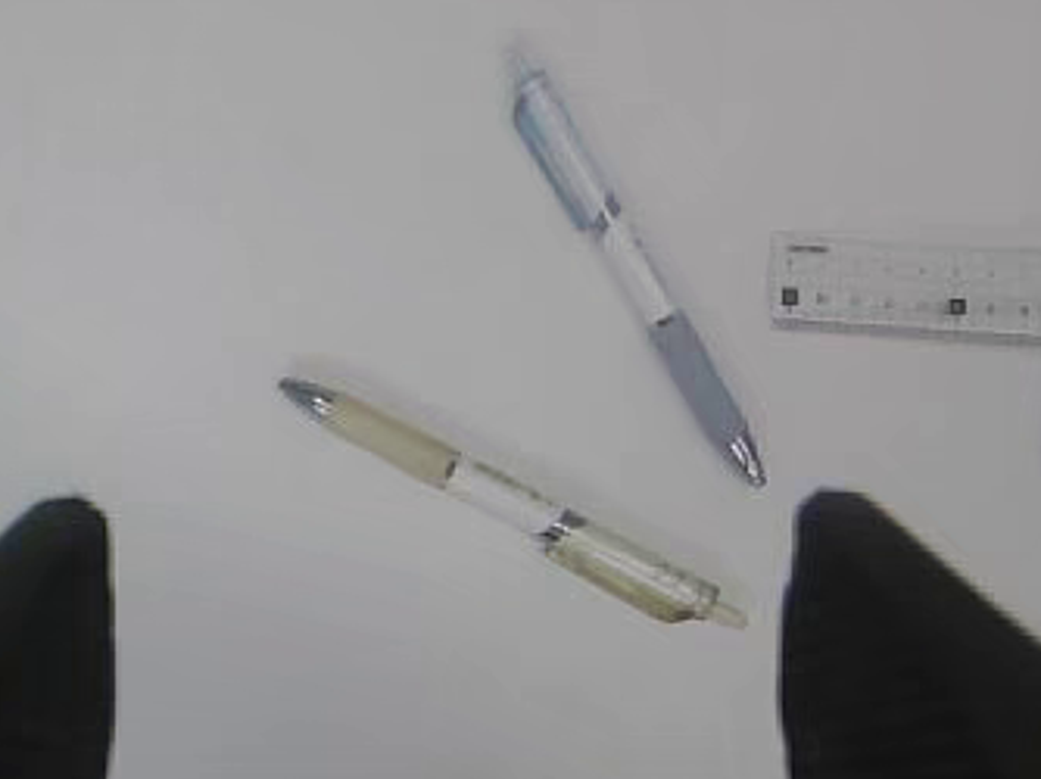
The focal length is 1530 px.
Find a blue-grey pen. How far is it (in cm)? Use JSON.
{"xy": [540, 119], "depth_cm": 46.4}
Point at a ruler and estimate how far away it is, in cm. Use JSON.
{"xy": [827, 281], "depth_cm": 47.2}
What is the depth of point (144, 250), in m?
0.45
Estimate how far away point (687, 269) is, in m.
0.47
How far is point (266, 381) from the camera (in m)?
0.45
